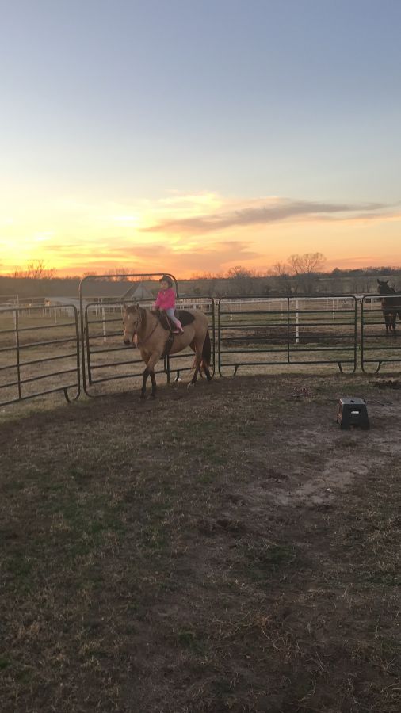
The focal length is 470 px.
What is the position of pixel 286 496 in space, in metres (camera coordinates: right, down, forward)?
(0.74, 1.20, 4.04)

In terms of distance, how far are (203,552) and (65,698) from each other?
1295 mm

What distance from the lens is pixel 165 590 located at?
2.71 m

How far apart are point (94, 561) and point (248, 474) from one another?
1.90 m

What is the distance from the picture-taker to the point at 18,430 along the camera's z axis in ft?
19.9

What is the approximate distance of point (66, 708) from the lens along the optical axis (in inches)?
76.0

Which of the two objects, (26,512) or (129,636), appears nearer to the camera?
(129,636)

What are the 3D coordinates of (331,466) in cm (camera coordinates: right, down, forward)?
(133, 111, 475)

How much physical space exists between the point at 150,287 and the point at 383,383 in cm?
6160

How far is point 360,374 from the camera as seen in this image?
9750mm

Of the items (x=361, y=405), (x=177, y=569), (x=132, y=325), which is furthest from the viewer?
(x=132, y=325)

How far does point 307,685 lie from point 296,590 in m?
0.67

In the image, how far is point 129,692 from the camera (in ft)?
6.57

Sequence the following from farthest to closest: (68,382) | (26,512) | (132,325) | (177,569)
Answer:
(68,382) → (132,325) → (26,512) → (177,569)

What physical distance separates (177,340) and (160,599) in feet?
19.9

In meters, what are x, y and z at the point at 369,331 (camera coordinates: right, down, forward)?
(6.67, -0.98, 18.52)

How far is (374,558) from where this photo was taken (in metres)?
3.00

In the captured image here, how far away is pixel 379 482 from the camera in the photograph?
4.27m

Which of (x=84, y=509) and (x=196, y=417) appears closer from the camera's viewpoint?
(x=84, y=509)

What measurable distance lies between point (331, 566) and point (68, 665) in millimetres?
1638

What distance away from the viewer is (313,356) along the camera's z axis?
12.8 meters

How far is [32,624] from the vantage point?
2406 mm
